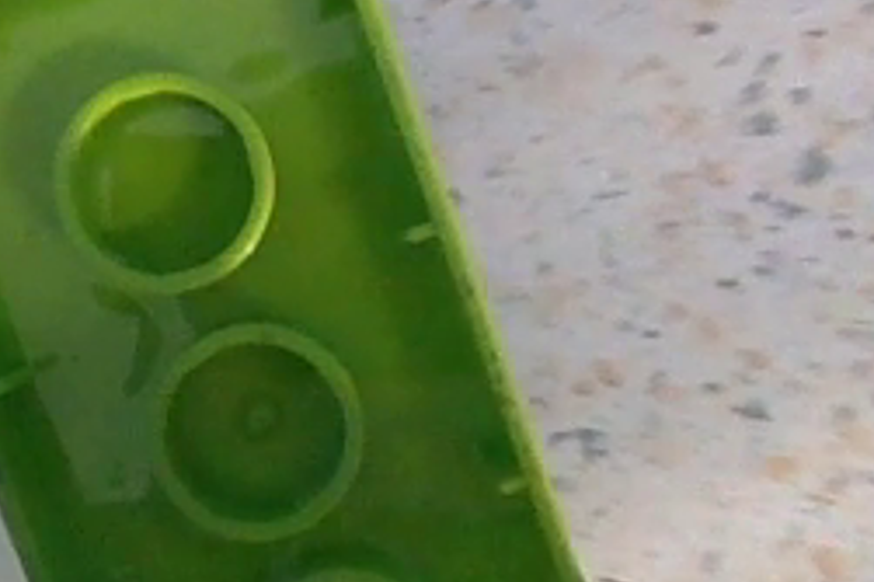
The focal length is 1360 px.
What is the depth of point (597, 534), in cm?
14.0
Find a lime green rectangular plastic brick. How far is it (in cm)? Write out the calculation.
Location: (161, 193)
Endpoints: (5, 510), (492, 331)
Size in pixels = √((492 − 5)² + (510 − 331)²) = 519 px
True size ≈ 3.1 cm
Depth = focal length × true size ÷ size in pixels = 1360 × 3.1 ÷ 519 = 8.1 cm
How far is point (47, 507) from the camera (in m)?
0.083
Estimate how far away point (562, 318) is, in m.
0.139
